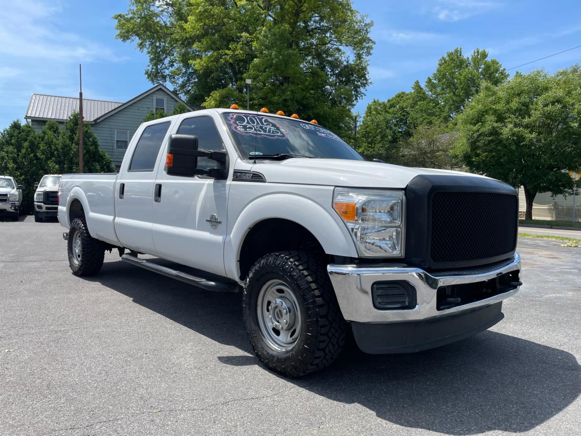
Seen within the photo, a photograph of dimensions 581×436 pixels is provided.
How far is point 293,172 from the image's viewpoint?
340 centimetres

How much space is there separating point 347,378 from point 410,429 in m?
0.76

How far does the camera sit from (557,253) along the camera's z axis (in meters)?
11.0

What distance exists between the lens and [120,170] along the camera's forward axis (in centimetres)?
577

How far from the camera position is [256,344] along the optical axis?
3.55 metres

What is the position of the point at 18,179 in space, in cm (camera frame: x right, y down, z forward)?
(-1383, -198, 2397)

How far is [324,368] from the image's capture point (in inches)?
133

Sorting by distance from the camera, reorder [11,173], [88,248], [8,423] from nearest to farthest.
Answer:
1. [8,423]
2. [88,248]
3. [11,173]

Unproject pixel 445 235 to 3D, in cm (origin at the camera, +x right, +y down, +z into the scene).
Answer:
(103, 11, 312)

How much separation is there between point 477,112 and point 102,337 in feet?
89.2

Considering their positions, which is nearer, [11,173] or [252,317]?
[252,317]

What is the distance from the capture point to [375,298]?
2879mm

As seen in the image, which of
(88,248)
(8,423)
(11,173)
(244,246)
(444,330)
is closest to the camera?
(8,423)

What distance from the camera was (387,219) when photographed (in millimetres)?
2967

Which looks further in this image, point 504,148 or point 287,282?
point 504,148

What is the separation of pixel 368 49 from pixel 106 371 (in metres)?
31.8

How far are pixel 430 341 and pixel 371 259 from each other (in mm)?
680

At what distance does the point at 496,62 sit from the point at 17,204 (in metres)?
56.1

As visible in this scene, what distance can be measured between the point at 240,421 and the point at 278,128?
277 cm

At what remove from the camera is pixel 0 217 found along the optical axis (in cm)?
2039

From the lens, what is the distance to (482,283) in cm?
342

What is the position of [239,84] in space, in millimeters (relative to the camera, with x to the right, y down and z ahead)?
(-3002, -7758, 27516)

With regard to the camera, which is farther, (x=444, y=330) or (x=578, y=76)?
(x=578, y=76)
